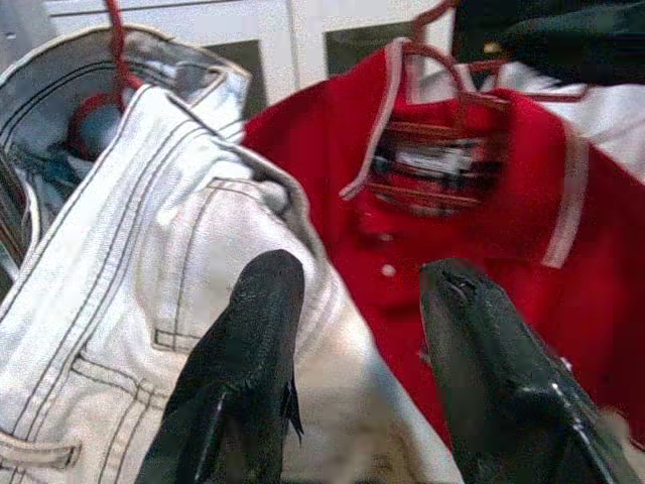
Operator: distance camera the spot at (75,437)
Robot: Around 162 mm.
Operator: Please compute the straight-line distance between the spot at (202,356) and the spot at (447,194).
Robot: About 302 mm apart.
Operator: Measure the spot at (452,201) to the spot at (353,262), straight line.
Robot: That's roughly 111 mm.
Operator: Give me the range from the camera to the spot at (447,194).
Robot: 338 mm or so.
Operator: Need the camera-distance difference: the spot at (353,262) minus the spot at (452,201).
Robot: Roughly 61 mm farther from the camera.
